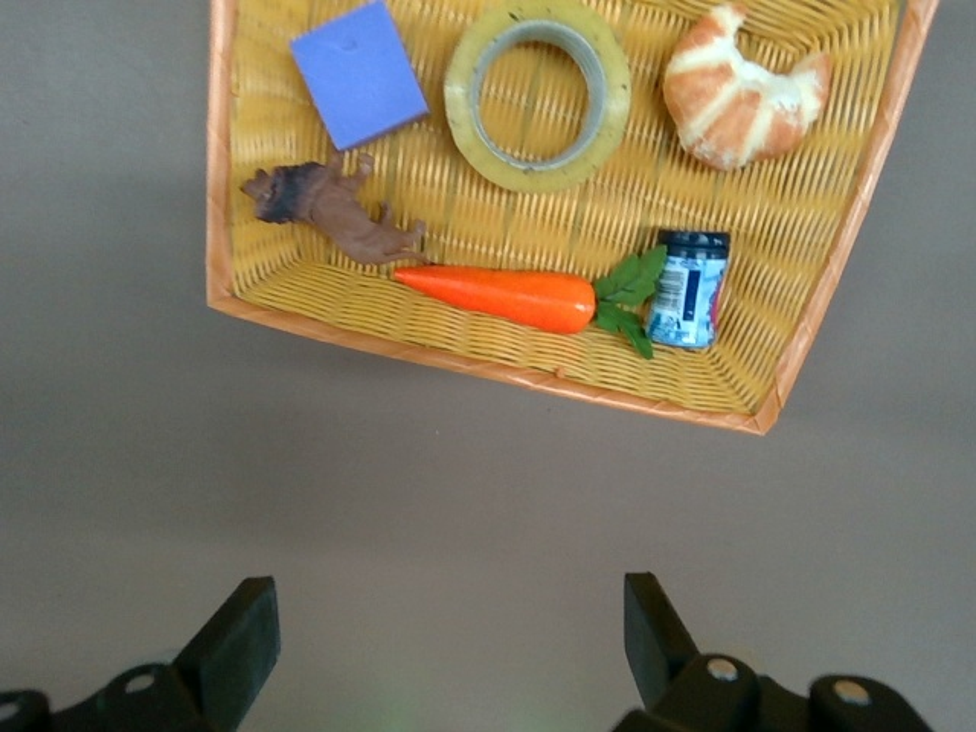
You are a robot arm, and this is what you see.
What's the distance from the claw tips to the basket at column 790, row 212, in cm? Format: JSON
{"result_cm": 35.7}
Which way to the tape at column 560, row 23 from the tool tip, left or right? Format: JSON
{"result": "right"}
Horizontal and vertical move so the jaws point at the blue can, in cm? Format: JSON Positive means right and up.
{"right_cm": 14.2, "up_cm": 6.5}
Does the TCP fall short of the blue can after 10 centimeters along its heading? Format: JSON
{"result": true}
